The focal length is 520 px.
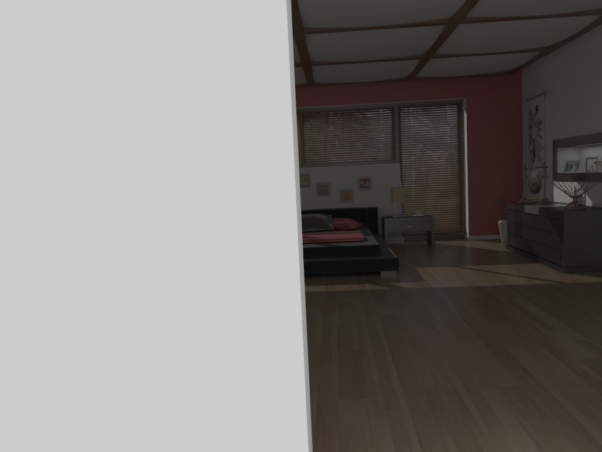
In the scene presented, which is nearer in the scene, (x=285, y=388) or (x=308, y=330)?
(x=285, y=388)

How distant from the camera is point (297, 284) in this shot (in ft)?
5.09

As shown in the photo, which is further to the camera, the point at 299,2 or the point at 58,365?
the point at 299,2

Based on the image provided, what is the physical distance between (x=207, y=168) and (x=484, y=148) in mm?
6918

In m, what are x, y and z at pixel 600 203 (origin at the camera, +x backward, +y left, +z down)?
(-5.48, -3.15, -0.23)

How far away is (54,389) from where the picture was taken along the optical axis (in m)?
1.63

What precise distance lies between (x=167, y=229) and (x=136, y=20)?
61cm

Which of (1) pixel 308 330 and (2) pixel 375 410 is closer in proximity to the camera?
(2) pixel 375 410

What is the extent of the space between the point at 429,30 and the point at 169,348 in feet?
14.1

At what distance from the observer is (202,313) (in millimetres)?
1579

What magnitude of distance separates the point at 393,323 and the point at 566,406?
149 centimetres

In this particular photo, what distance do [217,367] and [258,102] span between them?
80 cm

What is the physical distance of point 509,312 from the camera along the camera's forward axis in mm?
3829

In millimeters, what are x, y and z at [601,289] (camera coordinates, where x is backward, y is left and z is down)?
(-4405, -2541, 534)

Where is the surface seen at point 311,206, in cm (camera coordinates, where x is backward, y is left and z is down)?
(-784, -16, -30)

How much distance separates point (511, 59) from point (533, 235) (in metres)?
2.15

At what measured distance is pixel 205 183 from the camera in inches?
60.6

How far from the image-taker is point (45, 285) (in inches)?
63.0

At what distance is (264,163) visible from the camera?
1524mm

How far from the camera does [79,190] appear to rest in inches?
61.6

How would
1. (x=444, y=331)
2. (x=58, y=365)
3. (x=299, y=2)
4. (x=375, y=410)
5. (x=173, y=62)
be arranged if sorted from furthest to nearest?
(x=299, y=2)
(x=444, y=331)
(x=375, y=410)
(x=58, y=365)
(x=173, y=62)

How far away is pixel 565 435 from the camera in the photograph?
206cm

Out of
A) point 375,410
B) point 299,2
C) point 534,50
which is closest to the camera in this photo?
point 375,410
